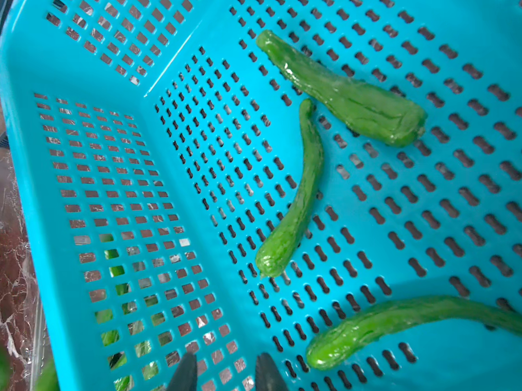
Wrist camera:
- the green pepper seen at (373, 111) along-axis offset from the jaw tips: 0.086 m
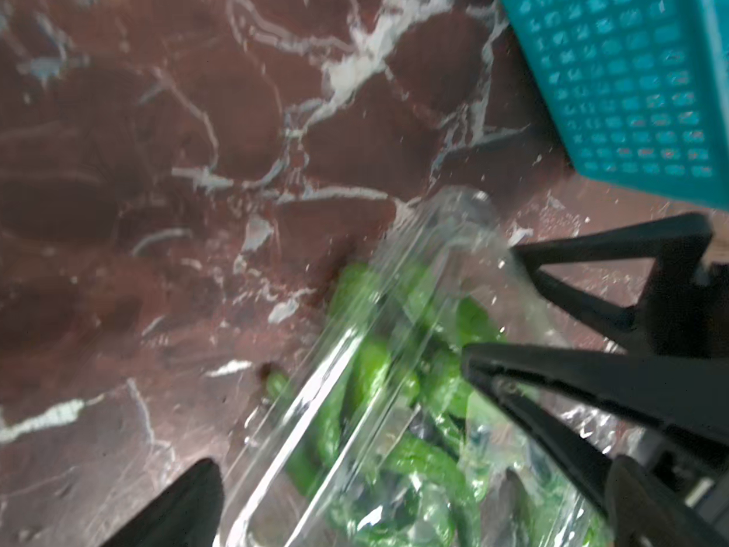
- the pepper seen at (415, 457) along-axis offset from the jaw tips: 0.051 m
